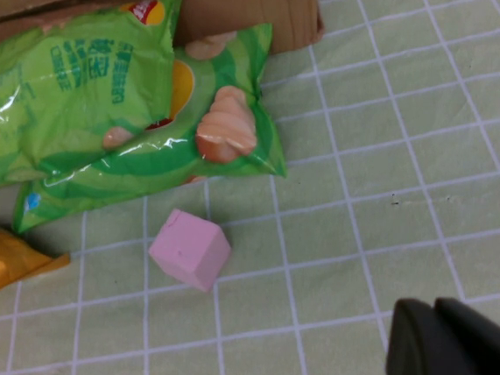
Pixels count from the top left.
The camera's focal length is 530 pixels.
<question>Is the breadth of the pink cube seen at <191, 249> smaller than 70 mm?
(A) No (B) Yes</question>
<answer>(B) Yes</answer>
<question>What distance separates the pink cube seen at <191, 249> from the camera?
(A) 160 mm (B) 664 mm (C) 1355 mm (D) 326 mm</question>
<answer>(D) 326 mm</answer>
